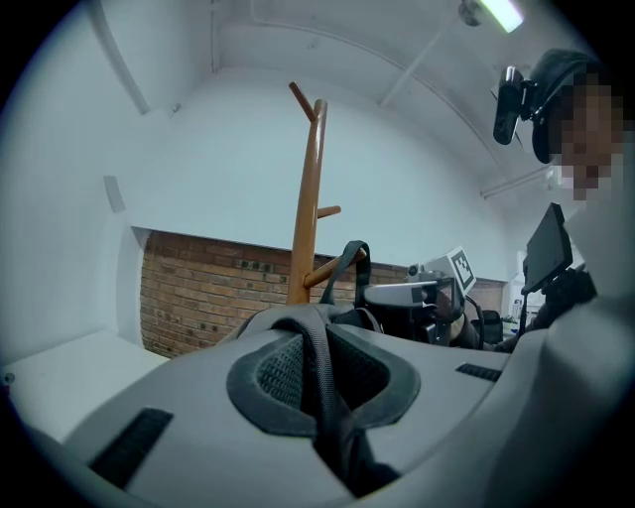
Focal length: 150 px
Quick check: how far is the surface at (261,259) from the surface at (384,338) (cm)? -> 85.8 centimetres or so.
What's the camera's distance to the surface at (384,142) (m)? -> Roughly 1.016 metres.
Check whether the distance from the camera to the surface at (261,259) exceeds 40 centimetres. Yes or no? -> Yes
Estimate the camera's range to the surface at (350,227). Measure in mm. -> 861 millimetres from the camera.
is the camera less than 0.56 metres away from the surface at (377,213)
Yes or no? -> No
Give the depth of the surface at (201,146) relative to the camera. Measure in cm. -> Roughly 66.7 centimetres from the viewpoint.
